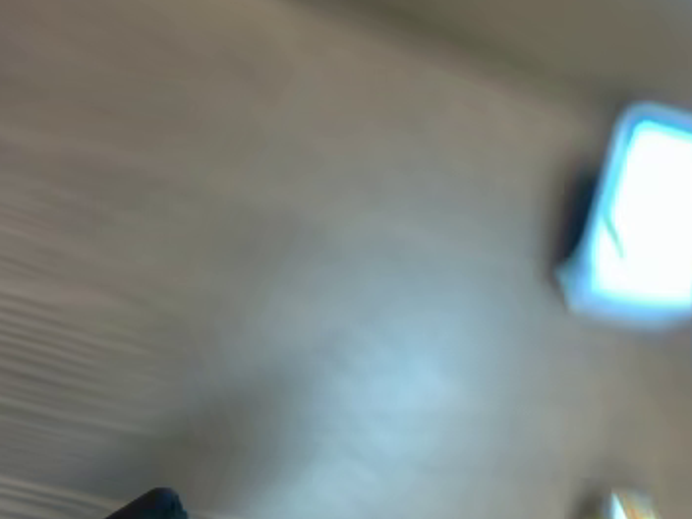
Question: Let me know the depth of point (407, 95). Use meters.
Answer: 0.480 m

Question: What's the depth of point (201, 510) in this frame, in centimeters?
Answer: 40.8 cm

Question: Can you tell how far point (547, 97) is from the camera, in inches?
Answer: 19.6 in

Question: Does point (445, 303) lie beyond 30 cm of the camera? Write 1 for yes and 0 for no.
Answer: 1

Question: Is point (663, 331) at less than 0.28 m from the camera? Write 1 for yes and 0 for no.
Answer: 0

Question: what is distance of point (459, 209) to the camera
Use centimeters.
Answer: 46.9 cm

